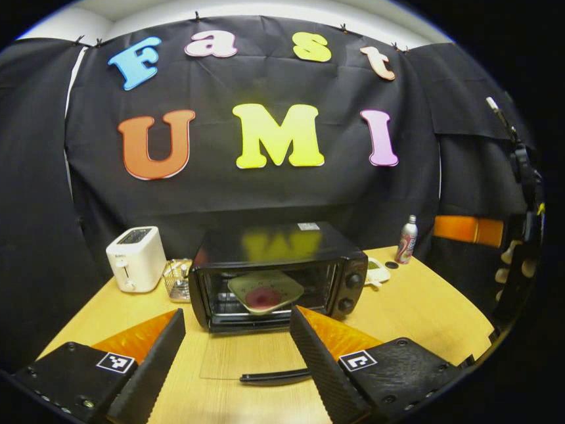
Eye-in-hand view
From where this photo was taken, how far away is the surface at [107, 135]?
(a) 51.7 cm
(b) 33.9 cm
(a)
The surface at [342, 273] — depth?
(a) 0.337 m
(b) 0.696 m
(a)
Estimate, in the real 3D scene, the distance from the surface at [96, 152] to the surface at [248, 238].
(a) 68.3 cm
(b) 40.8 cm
(a)
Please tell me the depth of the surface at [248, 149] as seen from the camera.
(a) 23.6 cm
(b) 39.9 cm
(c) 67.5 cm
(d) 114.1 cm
(c)
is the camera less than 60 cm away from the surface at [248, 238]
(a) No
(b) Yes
(b)
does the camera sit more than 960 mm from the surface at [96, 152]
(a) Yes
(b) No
(b)
